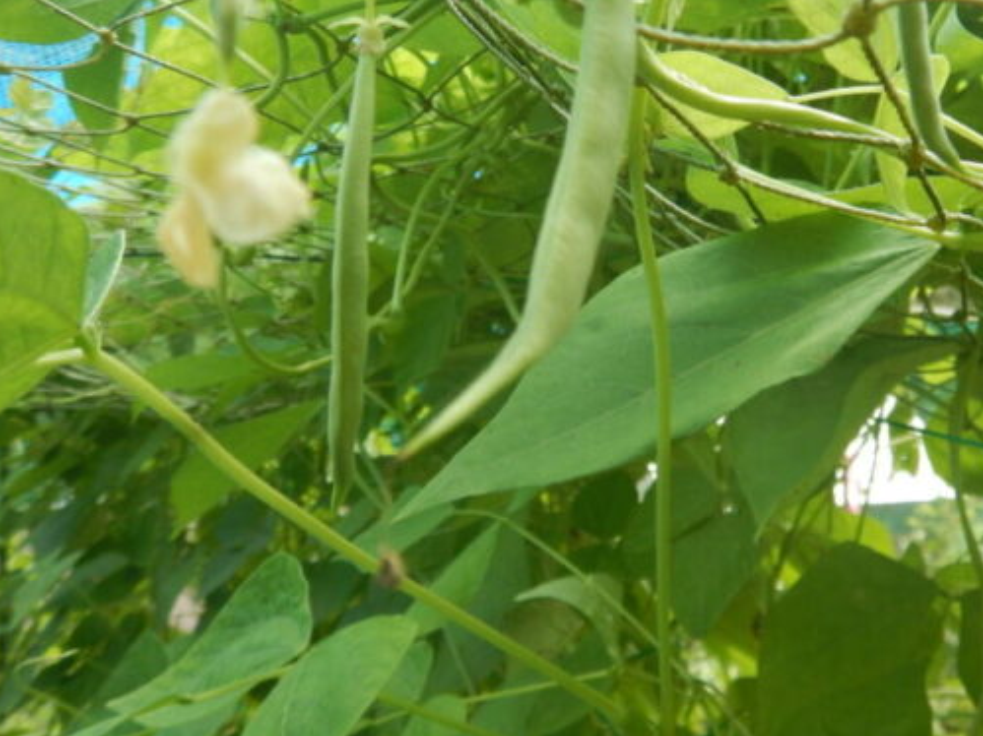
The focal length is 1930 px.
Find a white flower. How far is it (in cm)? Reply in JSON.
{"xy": [225, 187], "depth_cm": 27.7}
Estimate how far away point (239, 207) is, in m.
0.28
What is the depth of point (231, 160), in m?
0.28
